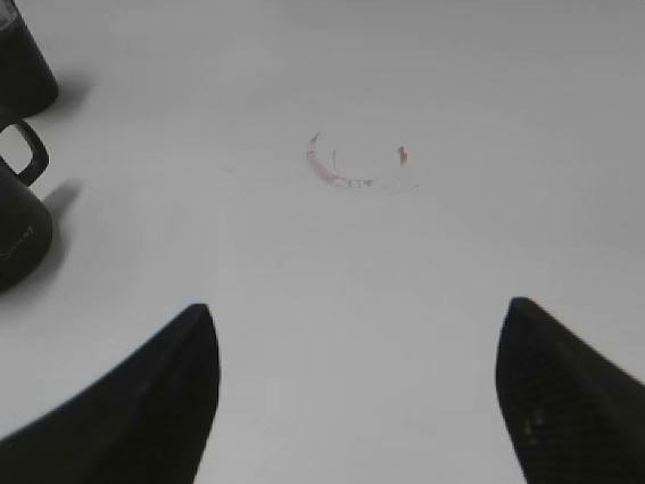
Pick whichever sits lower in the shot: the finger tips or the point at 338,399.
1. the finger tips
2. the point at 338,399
2.
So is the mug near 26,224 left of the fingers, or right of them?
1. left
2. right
1.
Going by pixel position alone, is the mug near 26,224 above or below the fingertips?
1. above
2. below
1.
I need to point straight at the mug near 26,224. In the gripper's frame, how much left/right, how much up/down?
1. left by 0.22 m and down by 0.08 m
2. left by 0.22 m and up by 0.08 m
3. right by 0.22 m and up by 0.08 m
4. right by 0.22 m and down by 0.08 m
1.
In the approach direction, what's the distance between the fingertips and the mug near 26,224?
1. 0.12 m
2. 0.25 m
2.
